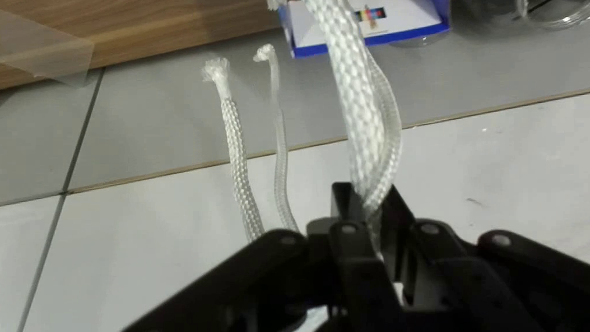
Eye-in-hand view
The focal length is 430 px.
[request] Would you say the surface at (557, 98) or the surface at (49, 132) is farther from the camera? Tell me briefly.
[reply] The surface at (49, 132), by depth.
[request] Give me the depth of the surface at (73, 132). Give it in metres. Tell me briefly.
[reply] The surface at (73, 132) sits about 0.629 m away.
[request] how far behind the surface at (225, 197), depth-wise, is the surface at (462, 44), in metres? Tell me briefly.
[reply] The surface at (462, 44) is 0.106 m farther back.
